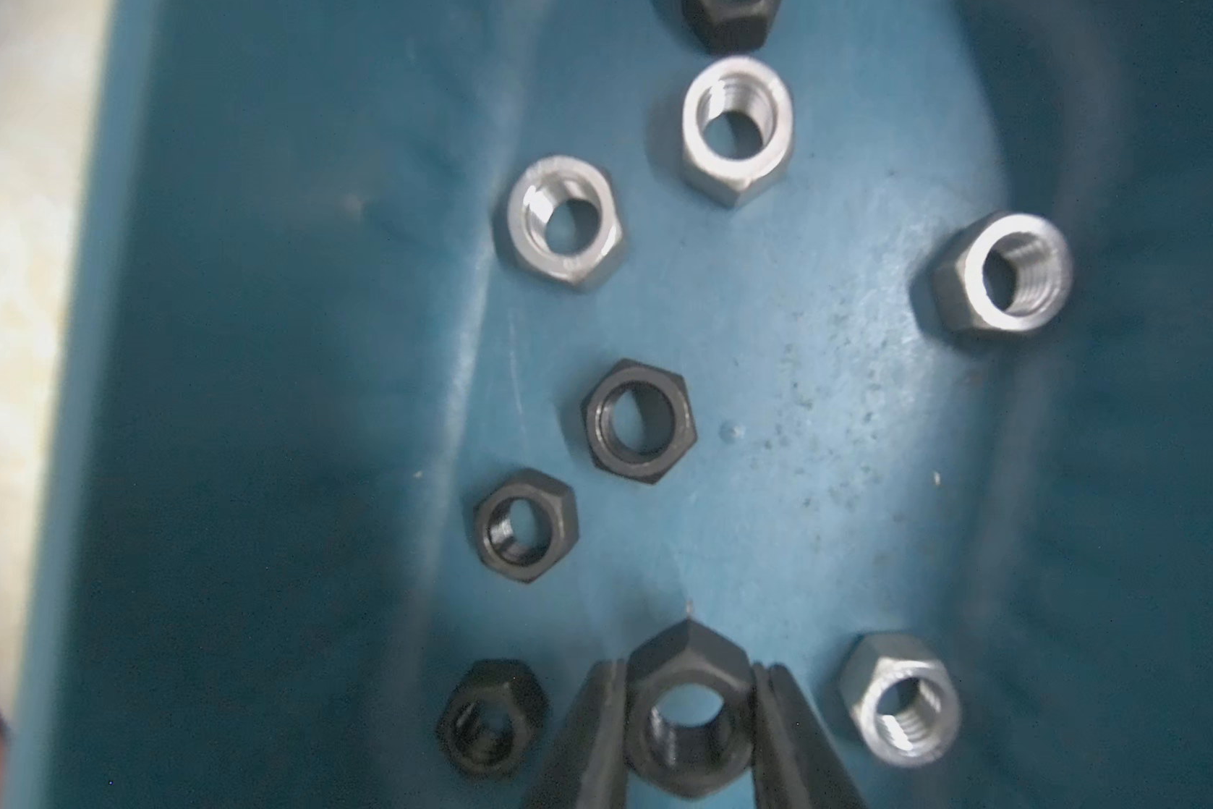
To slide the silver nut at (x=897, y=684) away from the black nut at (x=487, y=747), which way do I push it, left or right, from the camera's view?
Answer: right
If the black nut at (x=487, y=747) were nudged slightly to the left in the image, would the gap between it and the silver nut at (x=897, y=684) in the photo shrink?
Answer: no
